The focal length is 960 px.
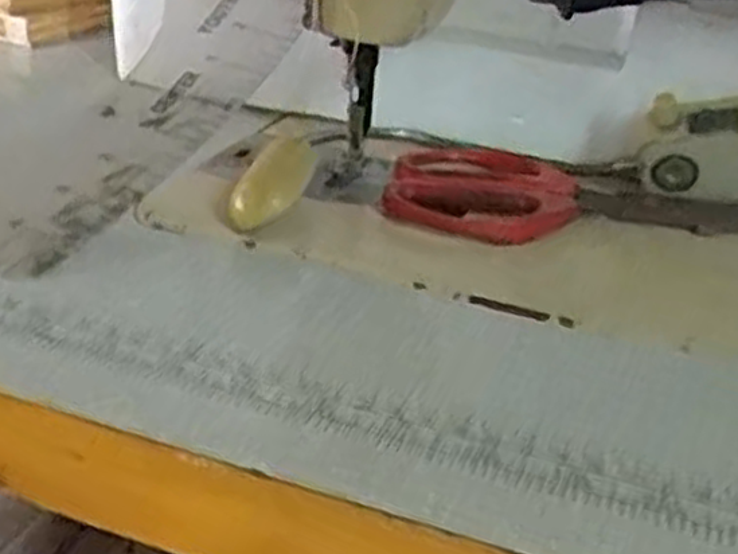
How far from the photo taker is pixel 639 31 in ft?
1.460

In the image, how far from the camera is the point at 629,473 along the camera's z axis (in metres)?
0.261

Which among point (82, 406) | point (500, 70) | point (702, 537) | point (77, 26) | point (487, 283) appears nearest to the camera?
point (702, 537)

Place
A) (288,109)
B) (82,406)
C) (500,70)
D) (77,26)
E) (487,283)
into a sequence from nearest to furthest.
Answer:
(82,406), (487,283), (500,70), (288,109), (77,26)

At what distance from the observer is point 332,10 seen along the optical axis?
1.279 feet

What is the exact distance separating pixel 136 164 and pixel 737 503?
0.259 metres

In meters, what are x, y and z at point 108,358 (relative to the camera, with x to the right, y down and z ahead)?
(-0.081, 0.025, 0.302)

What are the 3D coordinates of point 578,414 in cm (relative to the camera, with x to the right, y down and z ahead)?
(6.3, 4.2, 28.8)

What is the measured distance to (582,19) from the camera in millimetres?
448

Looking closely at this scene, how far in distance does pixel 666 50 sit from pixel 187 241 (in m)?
0.227

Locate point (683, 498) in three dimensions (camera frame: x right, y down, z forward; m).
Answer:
(0.084, 0.059, 0.253)

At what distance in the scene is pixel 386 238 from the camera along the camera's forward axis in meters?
0.395

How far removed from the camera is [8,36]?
0.600 m

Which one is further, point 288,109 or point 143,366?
point 288,109

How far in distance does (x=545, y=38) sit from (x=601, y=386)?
228 mm

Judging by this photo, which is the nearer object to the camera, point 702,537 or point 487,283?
point 702,537

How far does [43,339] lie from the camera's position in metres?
0.310

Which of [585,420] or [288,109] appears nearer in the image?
[585,420]

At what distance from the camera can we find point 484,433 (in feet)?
0.900

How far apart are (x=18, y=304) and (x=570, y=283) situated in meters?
0.198

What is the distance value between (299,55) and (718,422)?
0.921ft

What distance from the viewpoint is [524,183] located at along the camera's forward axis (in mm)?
421

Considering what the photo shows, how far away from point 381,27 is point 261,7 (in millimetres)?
104
